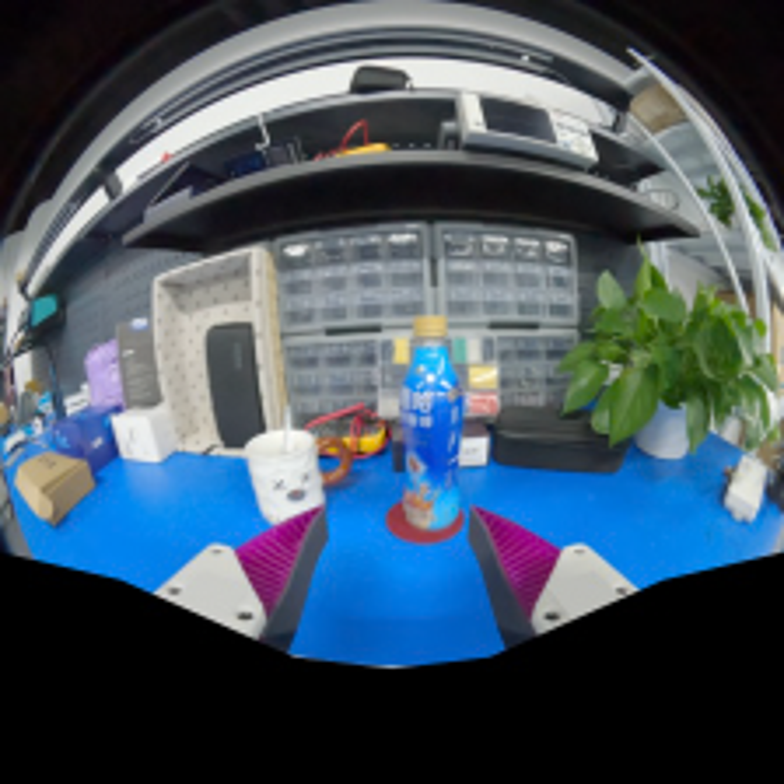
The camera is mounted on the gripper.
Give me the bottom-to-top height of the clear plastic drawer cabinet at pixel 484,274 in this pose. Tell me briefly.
Its top is 14.4 inches up.

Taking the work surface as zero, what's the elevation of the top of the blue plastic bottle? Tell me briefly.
Its top is 8.4 inches up.

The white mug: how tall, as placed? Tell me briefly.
I'd say 3.8 inches.

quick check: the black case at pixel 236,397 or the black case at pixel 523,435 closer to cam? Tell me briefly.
The closer one is the black case at pixel 523,435.

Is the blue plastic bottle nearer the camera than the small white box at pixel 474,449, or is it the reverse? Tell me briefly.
Closer: the blue plastic bottle

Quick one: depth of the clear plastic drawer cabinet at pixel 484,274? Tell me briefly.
Approximately 19.5 inches.

